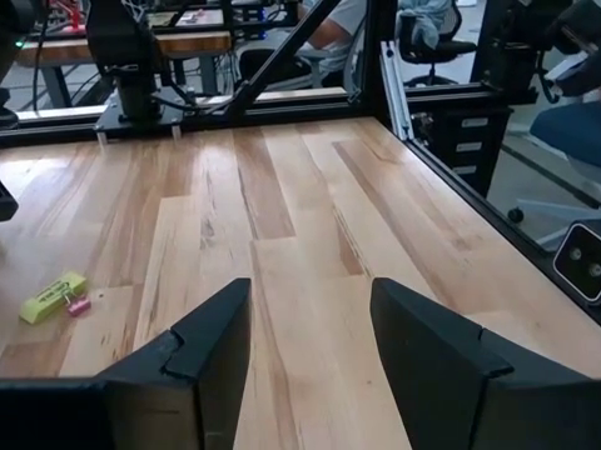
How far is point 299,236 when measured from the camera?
37.8cm

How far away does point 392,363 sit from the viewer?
93mm

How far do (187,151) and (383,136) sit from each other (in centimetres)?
27.5

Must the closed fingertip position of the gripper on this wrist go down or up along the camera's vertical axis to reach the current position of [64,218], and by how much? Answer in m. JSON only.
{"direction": "up", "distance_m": 0.027}

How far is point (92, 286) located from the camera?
0.319 m

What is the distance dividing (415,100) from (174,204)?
0.426 meters

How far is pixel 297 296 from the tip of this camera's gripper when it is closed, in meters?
0.203

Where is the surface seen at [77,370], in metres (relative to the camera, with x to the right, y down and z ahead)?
(-0.144, 0.094, 0.252)

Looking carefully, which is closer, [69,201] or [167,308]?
[167,308]

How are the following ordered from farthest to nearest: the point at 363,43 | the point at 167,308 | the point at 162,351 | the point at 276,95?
the point at 276,95 → the point at 363,43 → the point at 167,308 → the point at 162,351

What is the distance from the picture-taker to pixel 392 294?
0.095m

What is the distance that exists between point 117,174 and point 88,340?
0.901 ft

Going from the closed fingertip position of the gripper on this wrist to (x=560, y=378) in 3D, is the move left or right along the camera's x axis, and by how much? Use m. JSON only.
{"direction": "right", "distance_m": 0.033}

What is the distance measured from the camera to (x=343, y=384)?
0.810 feet

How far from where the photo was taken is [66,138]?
0.583 m

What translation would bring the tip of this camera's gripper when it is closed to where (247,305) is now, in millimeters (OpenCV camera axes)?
(-17, -2, -18)

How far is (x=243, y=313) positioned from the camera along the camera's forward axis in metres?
0.087

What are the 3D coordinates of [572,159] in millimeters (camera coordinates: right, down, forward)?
(964, -233, 1477)

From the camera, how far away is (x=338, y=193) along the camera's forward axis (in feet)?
1.466

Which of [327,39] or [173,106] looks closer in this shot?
[173,106]

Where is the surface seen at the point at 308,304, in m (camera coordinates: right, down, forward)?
(0.006, 0.059, 0.303)

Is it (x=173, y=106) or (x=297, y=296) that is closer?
(x=297, y=296)

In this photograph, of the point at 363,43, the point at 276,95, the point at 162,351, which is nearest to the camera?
the point at 162,351

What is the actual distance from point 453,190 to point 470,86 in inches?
12.99

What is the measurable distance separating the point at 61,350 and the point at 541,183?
229.6 cm

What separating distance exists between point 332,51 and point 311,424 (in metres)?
1.935

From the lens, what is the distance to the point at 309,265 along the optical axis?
34.2 cm
